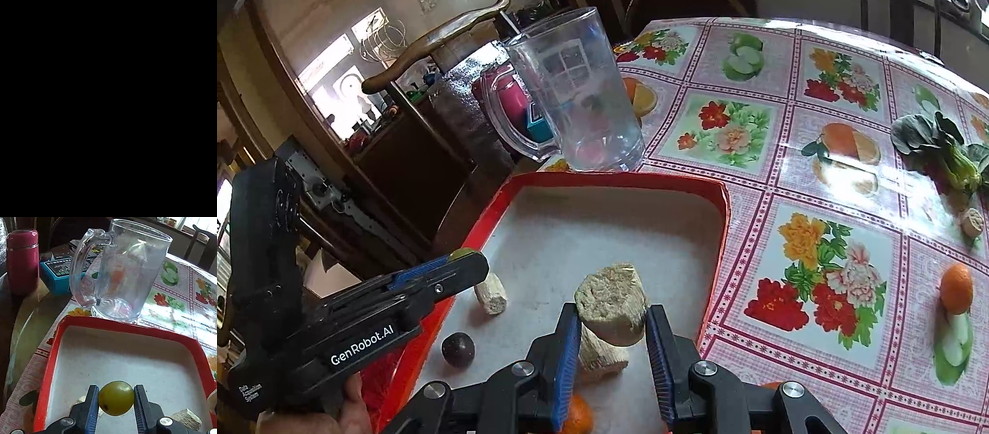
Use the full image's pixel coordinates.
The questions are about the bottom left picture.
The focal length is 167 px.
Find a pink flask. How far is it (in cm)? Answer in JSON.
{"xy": [22, 261], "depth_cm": 24.6}
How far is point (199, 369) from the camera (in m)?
0.22
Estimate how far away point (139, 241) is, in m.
0.16
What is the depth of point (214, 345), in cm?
29.5
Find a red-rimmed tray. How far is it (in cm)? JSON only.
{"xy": [124, 329], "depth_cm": 22.5}
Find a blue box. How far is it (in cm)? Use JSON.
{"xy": [55, 273], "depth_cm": 25.5}
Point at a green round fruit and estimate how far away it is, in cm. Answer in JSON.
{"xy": [116, 398], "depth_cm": 10.9}
